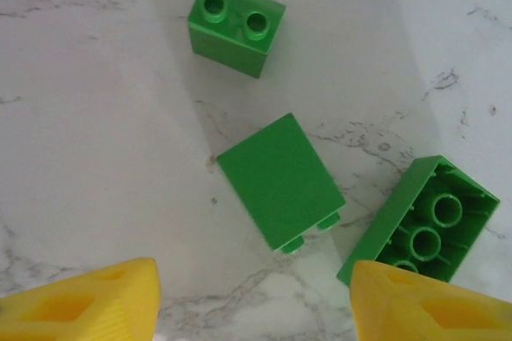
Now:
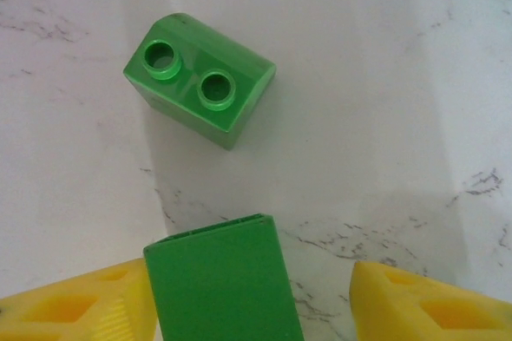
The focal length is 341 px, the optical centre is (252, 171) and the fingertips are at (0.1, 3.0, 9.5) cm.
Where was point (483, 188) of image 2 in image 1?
[446, 84]
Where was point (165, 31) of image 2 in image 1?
out of view
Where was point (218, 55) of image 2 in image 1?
[252, 0]
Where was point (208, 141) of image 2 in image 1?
[241, 74]
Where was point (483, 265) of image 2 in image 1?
[451, 138]
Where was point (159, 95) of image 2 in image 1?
[215, 34]
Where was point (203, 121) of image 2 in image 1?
[248, 49]
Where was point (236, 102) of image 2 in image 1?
[270, 32]
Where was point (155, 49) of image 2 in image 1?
[209, 0]
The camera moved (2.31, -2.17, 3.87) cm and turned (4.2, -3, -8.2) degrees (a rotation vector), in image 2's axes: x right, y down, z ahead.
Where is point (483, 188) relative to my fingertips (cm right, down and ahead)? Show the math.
Same point in image 1: (446, 84)
Lens distortion: small
Corrected for the turn = (446, 84) rotated by (-4.2, 3, 8.2) degrees = (477, 138)
Parallax in y = 138 − 188 = -50 px
Pixels from centre = 138 − 171 = -33 px
Depth = (focal length × move down − pixels from centre × move ahead) ÷ parallax = (341 × (-2.17) − (-33) × 3.87) ÷ (-50) = (-739.97 − (-127.71)) ÷ (-50) = -612.26 ÷ (-50) = 12.2 cm
Right of the camera = (x − centre x) × depth ÷ focal length = (483 − 252) × 12.2 ÷ 341 = 8.3 cm
Down from the camera = (y − centre y) × depth ÷ focal length = (188 − 171) × 12.2 ÷ 341 = 0.6 cm
From the fingertips = (right, down, depth) − fingertips = (8.3, 0.6, 12.2) − (0.1, 3.0, 9.5) = (8.2, -2.4, 2.7) cm
Would the fingertips close on that exact spot? no
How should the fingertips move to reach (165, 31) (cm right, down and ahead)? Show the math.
Same point in image 1: out of view, so can't triangulate
Depth ≈ 8.7 cm
Right of the camera = (x − centre x) × depth ÷ focal length = (165 − 252) × 8.7 ÷ 341 = -2.2 cm
Down from the camera = (y − centre y) × depth ÷ focal length = (31 − 171) × 8.7 ÷ 341 = -3.6 cm
From the fingertips = (right, down, depth) − fingertips = (-2.2, -3.6, 8.7) − (0.1, 3.0, 9.5) = (-2.3, -6.6, -0.8) cm
Would the fingertips close on that exact spot? no
